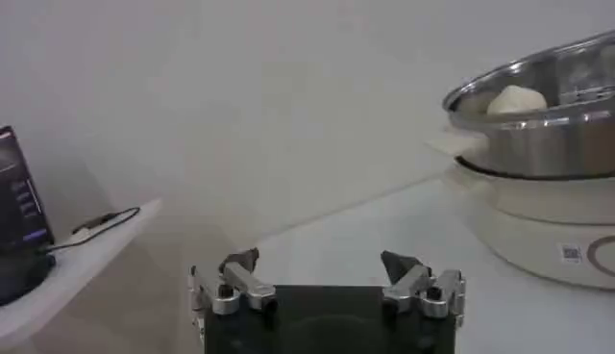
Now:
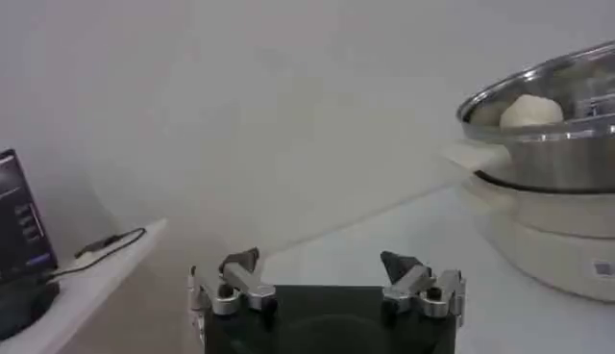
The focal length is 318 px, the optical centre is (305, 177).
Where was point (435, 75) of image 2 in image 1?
[429, 64]
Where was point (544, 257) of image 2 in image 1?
[519, 242]
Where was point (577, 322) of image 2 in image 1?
[544, 303]
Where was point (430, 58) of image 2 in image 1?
[425, 46]
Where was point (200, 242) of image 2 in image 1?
[194, 223]
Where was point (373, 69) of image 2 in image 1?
[368, 56]
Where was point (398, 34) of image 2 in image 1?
[393, 21]
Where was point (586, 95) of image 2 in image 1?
[570, 86]
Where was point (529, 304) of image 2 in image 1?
[503, 286]
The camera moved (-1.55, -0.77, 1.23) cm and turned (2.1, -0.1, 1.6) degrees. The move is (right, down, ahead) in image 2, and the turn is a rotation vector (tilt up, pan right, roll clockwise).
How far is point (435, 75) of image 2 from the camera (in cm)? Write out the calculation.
Match in image 1: (429, 64)
Lens distortion: small
With the camera's turn undone = (429, 64) rotated by (-2.1, 0.1, -1.6) degrees = (425, 74)
Shift in x = 425 - 435 = -10 px
Pixels from centre = 425 - 305 = 120 px
Depth = (focal length · move right - pixels from centre · move ahead) / shift = (318 · (-1.55) - 120 · 1.23) / (-10) = (-492.9 - 147.6) / (-10) = -640.5 / (-10) = 64.0 cm
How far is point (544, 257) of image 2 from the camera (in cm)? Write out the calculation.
Match in image 1: (519, 242)
Lens distortion: small
With the camera's turn undone = (519, 242) rotated by (-2.1, 0.1, -1.6) degrees = (523, 248)
Shift in x = 523 - 544 = -21 px
Pixels from centre = 523 - 305 = 218 px
Depth = (focal length · move right - pixels from centre · move ahead) / shift = (318 · (-1.55) - 218 · 1.23) / (-21) = (-492.9 - 268.14) / (-21) = -761.04 / (-21) = 36.2 cm
